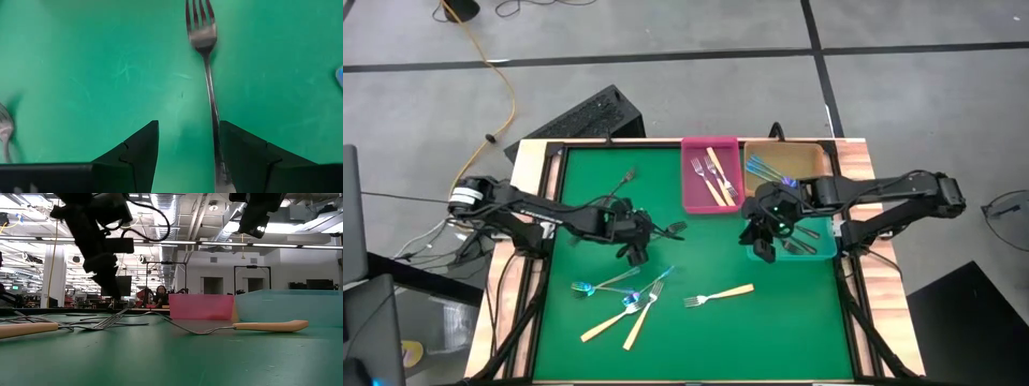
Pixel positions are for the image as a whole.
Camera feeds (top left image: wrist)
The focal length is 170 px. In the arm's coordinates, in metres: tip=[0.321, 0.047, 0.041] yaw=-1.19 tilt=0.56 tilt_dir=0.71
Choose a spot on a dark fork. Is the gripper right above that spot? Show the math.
Dark fork: pixel (208, 70)
Going straight down, the gripper lands at: (195, 128)
Gap right in the picture ≈ 0.013 m
Gap up in the picture ≈ 0.052 m
Picture right, in the arm's axes = (cos(yaw), sin(yaw)) = (cos(-1.19), sin(-1.19)) = (0.372, -0.928)
Picture up, in the arm's axes = (-sin(yaw), cos(yaw)) = (0.928, 0.372)
Move = gap right × picture right + gap up × picture up = 0.013 × (0.372, -0.928) + 0.052 × (0.928, 0.372) = (0.053, 0.007) m
New position = tip + move = (0.321, 0.047) + (0.053, 0.007) = (0.374, 0.054) m
Length of the move = √(0.053² + 0.007²) = 0.053 m
Lined up (within 0.02 m)? 0.053 ≥ 0.02, so no
